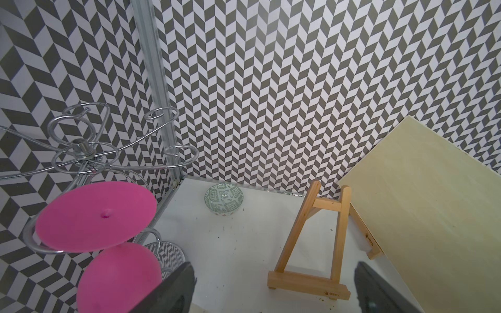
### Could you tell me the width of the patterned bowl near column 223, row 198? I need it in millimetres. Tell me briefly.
The patterned bowl near column 223, row 198 measures 118mm across.

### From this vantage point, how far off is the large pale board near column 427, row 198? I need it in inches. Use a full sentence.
The large pale board near column 427, row 198 has a depth from the camera of 17in.

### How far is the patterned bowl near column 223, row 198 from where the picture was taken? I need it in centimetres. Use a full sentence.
The camera is separated from the patterned bowl near column 223, row 198 by 61cm.

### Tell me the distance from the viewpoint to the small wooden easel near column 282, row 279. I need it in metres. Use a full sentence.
From where the picture was taken, the small wooden easel near column 282, row 279 is about 0.41m away.

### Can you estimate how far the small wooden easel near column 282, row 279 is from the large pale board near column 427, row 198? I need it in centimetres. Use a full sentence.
The direct distance between the large pale board near column 427, row 198 and the small wooden easel near column 282, row 279 works out to 40cm.

